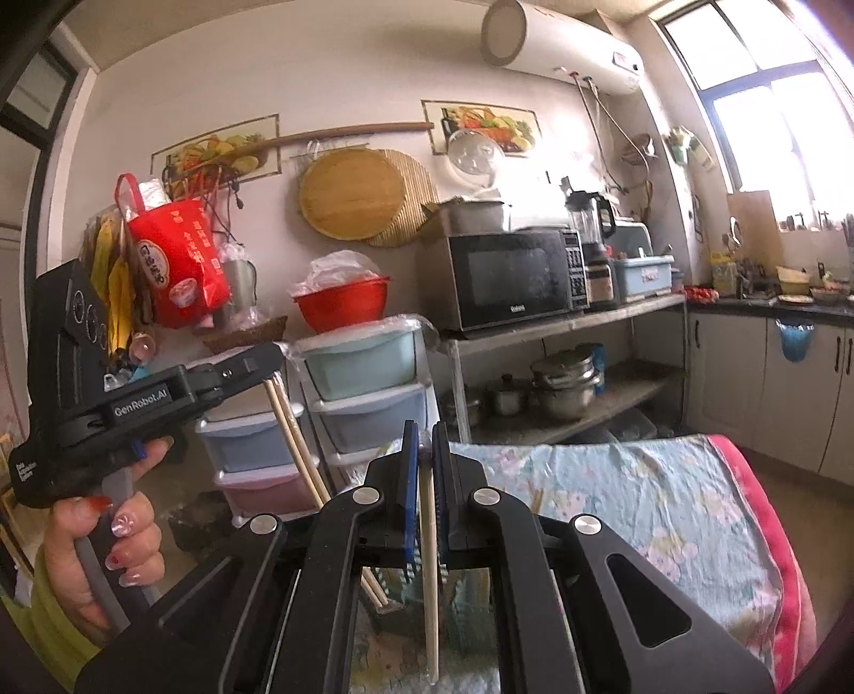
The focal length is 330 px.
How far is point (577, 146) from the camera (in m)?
1.29
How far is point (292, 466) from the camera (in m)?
0.82
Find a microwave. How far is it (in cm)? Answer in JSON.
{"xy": [475, 280], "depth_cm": 84.9}
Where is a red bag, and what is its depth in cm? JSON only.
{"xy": [188, 283], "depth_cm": 77.7}
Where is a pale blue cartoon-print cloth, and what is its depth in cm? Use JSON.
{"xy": [671, 497], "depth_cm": 36.5}
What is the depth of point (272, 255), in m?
1.02
